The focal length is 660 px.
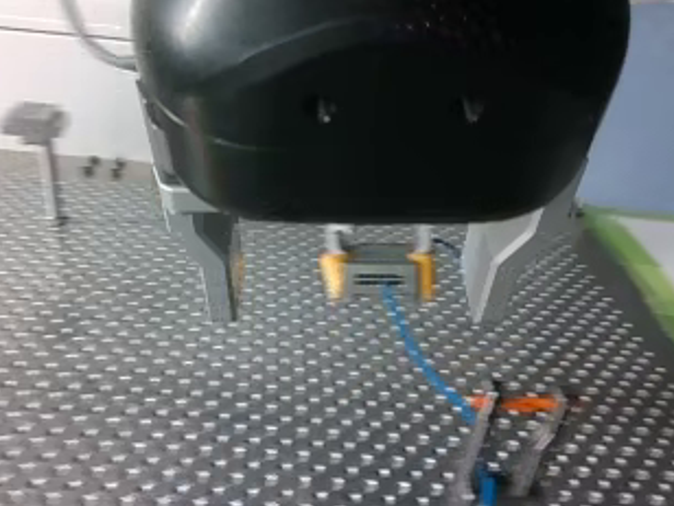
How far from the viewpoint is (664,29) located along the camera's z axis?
82.6 centimetres

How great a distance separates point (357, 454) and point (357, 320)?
14.5 cm

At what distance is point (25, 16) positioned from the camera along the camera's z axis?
2.603 feet

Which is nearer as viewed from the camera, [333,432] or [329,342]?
[333,432]

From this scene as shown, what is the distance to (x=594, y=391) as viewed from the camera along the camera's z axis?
50.5cm

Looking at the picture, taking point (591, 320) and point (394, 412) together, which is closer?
point (394, 412)

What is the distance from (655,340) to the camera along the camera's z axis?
575 millimetres

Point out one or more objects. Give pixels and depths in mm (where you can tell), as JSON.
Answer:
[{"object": "orange clip", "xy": [519, 406]}, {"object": "post", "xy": [478, 439], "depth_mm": 234}]

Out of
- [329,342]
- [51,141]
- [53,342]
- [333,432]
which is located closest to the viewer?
[333,432]

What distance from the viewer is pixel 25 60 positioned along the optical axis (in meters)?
0.822

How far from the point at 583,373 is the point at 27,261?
46.1 cm

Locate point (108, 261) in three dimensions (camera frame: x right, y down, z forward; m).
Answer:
(-0.199, 0.008, 0.570)

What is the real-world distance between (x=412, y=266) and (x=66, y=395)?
239mm

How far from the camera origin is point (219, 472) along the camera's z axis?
1.272 ft

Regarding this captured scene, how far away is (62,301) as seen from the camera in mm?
511

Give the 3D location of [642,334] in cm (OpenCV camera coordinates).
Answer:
(26.1, 7.0, 58.2)

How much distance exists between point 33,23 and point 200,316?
1.647 feet

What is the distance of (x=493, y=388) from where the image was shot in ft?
0.737
